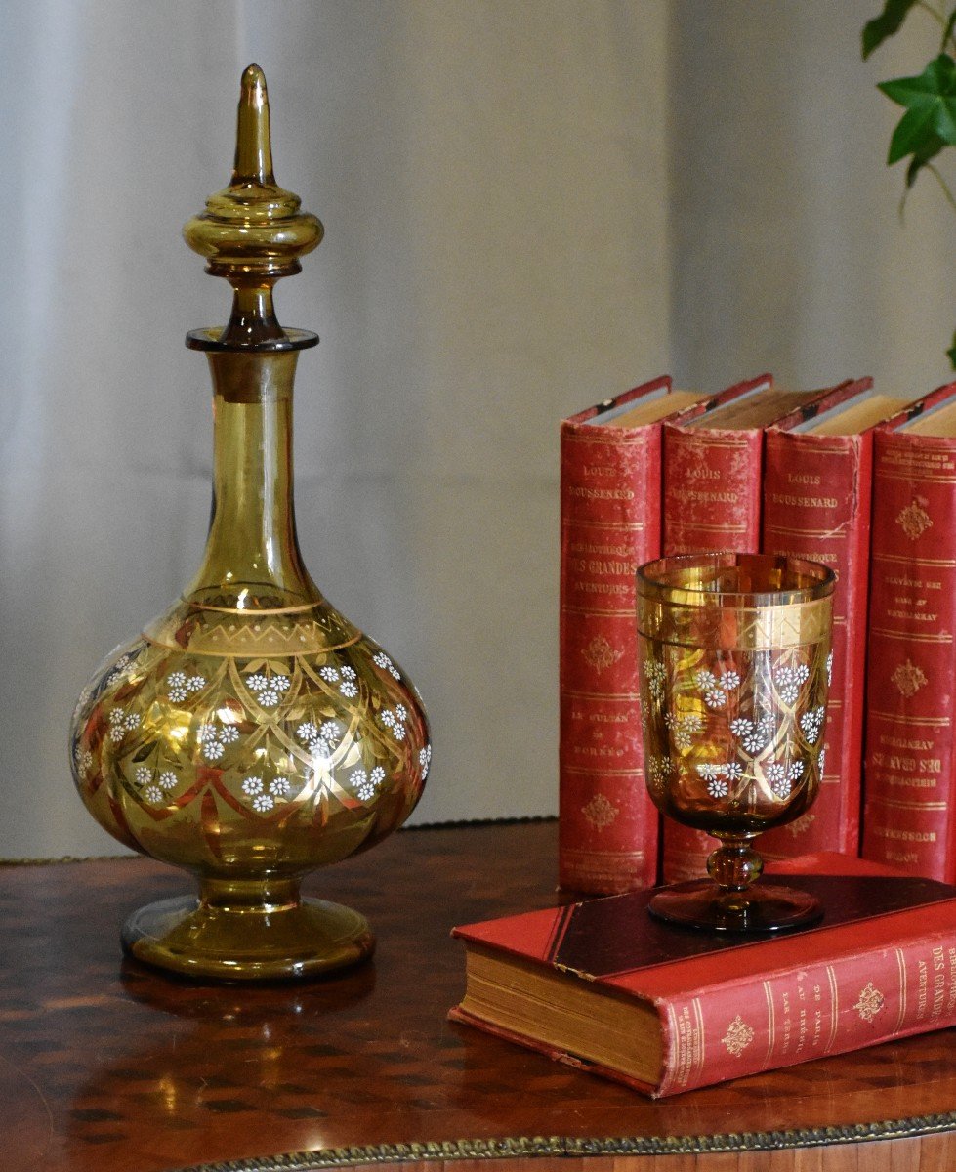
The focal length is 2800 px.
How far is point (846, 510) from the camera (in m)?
1.086
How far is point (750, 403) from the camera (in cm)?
114.0
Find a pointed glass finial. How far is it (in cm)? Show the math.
Location: (253, 235)
Opposite edges: (251, 348), (253, 64)
Size in pixels = sqrt((253 - 251)^2 + (348 - 64)^2) = 284 px
True size ≈ 10.3 cm
Depth = focal length * true size / size in pixels = 2800 * 10.3 / 284 = 101.5 cm
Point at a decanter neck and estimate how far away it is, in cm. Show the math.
Location: (253, 488)
Opposite edges: (251, 353), (253, 608)
Size in pixels = sqrt((253 - 251)^2 + (608 - 353)^2) = 255 px
True size ≈ 9.5 cm
Depth = focal length * true size / size in pixels = 2800 * 9.5 / 255 = 104.3 cm
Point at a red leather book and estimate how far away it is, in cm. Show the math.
Location: (608, 633)
Opposite edges: (594, 893), (622, 394)
Size in pixels = sqrt((622 - 594)^2 + (893 - 394)^2) = 500 px
True size ≈ 19.9 cm
Depth = focal length * true size / size in pixels = 2800 * 19.9 / 500 = 111.4 cm
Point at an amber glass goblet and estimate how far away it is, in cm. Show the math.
Location: (732, 719)
Opposite edges: (732, 553), (736, 930)
Size in pixels = sqrt((736 - 732)^2 + (930 - 553)^2) = 377 px
True size ≈ 13.3 cm
Depth = focal length * true size / size in pixels = 2800 * 13.3 / 377 = 98.8 cm
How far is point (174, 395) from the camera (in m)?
1.416
